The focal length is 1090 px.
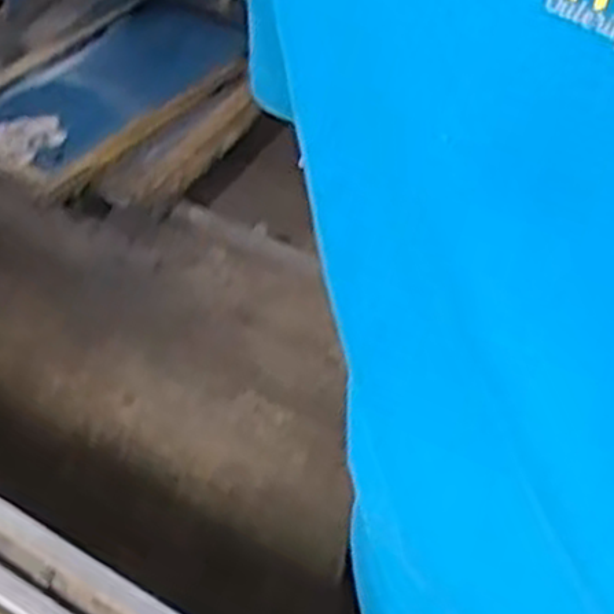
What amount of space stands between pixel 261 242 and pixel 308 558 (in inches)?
28.11

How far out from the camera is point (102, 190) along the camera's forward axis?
199.1 cm

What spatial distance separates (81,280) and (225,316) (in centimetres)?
34.4

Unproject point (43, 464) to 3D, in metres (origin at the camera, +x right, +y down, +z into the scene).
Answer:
(-0.437, 0.262, 1.768)

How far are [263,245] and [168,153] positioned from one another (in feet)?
0.831

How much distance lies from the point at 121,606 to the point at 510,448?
320 millimetres

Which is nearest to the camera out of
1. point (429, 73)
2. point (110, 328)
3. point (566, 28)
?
point (566, 28)

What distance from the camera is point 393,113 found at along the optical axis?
31.7 cm

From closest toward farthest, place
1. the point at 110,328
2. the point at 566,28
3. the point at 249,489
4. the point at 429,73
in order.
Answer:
1. the point at 566,28
2. the point at 429,73
3. the point at 249,489
4. the point at 110,328

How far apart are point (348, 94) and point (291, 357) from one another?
1.554 metres

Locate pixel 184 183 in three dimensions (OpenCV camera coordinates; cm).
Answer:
(-23.1, -23.2, 205.3)

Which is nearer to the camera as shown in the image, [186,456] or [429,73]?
[429,73]

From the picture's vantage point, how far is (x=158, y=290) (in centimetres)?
205.8

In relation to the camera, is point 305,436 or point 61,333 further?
point 61,333

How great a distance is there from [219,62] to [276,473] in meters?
0.952

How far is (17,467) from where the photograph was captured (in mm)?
1757

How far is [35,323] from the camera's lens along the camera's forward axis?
79.75 inches

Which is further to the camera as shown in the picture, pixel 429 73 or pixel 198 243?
pixel 198 243

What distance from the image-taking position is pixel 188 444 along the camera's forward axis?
177.4 cm

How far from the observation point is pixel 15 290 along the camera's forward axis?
207.3 centimetres

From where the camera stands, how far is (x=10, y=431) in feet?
5.935

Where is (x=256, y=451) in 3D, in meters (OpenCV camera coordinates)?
(-0.082, 0.232, 1.746)

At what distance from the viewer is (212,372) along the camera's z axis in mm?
1887
